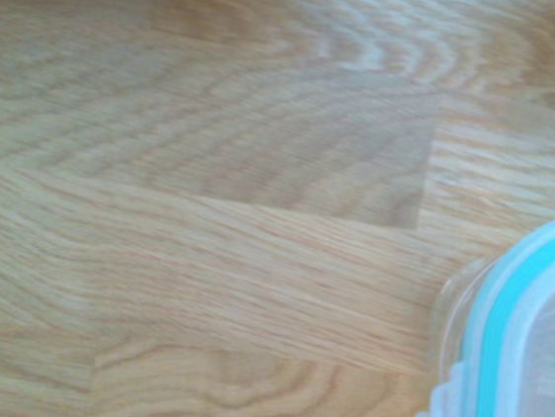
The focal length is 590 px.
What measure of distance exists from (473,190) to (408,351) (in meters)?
0.061

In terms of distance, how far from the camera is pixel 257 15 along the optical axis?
0.198 metres

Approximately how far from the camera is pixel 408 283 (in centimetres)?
20.8

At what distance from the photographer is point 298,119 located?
0.201 metres

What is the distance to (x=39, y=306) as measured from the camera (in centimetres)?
19.8

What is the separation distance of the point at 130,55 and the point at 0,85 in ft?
0.138

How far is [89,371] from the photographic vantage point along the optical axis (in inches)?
7.91

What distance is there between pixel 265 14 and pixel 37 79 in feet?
0.253

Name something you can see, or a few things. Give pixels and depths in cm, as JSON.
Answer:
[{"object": "lid", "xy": [537, 338], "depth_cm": 21.3}]

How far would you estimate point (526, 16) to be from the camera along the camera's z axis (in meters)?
0.206

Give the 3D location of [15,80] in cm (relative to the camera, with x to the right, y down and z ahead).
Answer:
(-8.4, -4.1, 19.4)

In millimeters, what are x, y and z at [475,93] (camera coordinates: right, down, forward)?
(69, -40, 206)

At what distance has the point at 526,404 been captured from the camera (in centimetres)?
21.4

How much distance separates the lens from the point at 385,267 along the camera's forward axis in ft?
0.679

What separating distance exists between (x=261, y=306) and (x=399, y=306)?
1.92 inches
